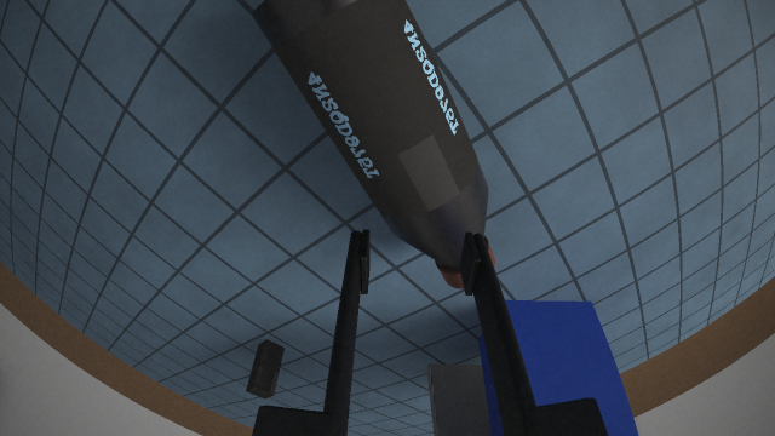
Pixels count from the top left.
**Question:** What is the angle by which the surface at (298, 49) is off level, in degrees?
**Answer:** 26 deg.

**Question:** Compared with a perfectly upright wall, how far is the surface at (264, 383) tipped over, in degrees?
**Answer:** 1 deg.

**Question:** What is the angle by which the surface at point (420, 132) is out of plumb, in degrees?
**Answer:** 65 deg.

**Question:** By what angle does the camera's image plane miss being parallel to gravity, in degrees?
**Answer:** 52 deg.

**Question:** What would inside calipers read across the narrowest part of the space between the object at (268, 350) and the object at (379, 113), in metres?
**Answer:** 0.185 meters.

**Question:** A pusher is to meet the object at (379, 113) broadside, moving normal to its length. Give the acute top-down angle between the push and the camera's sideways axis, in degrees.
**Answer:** 29 deg.

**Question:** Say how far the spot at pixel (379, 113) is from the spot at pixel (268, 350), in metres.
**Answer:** 0.252 meters.

